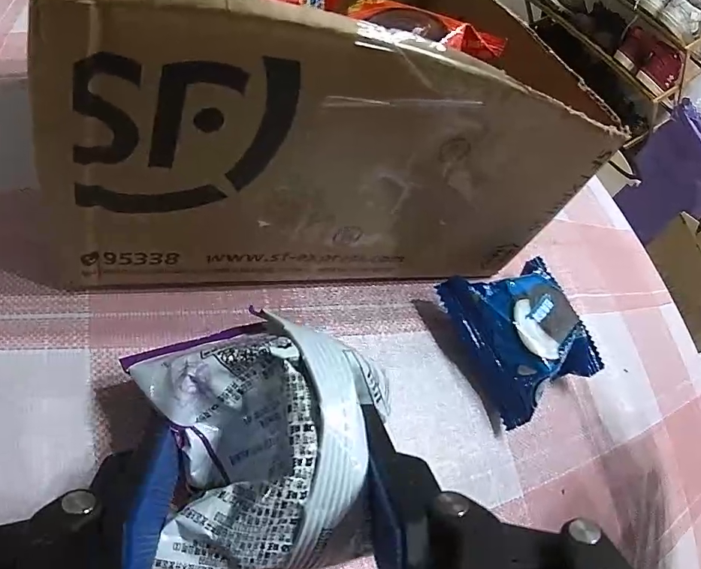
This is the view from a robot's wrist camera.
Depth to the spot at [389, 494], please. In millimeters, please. It's 86 millimeters away.
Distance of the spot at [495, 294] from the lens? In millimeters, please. Approximately 192 millimeters.
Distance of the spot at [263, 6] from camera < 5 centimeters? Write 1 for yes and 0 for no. 0
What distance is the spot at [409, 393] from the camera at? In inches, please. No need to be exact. I'd say 7 inches.
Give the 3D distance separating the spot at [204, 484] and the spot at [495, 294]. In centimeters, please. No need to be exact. I'd say 14 centimeters.
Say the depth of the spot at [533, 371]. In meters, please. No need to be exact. Somewhere near 0.17 meters.
